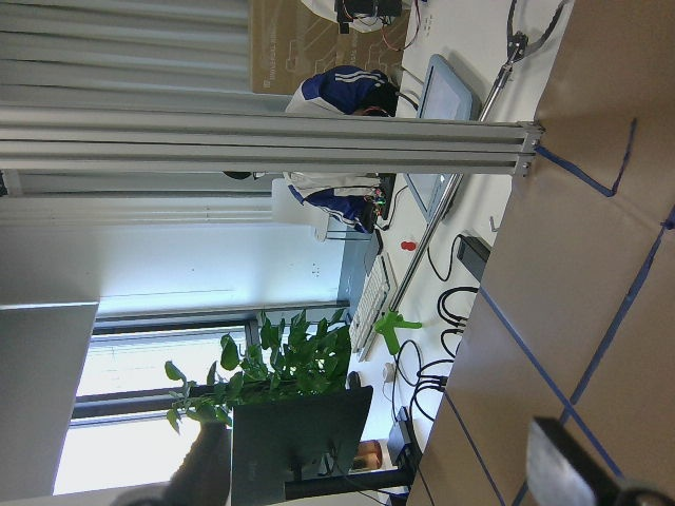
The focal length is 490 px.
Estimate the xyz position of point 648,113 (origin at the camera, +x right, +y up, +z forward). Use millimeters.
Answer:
(296, 134, 468)

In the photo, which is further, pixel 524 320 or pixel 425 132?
pixel 524 320

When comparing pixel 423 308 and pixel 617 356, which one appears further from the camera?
pixel 423 308

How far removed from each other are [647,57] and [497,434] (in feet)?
1.78

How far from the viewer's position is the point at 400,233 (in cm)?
127.2

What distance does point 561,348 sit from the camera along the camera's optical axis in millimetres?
598

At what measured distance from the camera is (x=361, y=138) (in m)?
0.56

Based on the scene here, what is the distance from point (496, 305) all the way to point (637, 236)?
0.27 m

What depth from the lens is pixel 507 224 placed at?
69.5 cm

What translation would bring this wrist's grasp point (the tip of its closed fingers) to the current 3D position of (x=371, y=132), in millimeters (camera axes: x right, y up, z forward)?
(25, 194, 395)

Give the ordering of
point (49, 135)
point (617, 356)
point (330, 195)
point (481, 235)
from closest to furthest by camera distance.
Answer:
point (49, 135), point (617, 356), point (481, 235), point (330, 195)

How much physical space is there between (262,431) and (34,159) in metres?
0.79

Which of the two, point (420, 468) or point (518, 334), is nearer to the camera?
point (518, 334)

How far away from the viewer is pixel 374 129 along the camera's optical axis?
555mm

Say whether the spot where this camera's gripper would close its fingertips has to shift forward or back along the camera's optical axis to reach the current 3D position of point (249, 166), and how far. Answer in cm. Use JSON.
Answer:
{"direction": "forward", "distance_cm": 38.3}

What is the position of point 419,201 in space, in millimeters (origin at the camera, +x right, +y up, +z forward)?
(176, 113, 1086)

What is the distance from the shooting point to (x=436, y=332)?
3.589 ft

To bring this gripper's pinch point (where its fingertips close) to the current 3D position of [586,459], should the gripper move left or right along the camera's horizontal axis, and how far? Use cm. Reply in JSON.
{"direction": "right", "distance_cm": 4.8}

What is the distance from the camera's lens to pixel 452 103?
3.028 ft

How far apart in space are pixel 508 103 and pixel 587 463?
78.6cm

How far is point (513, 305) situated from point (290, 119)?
402 millimetres

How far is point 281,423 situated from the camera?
3.571 feet

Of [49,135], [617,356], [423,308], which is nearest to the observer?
[49,135]

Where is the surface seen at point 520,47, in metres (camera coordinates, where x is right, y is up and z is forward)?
(0.275, 0.312, 0.744)

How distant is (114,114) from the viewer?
487mm

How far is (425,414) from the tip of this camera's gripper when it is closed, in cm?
92.8

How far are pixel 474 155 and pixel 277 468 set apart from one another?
36.66 inches
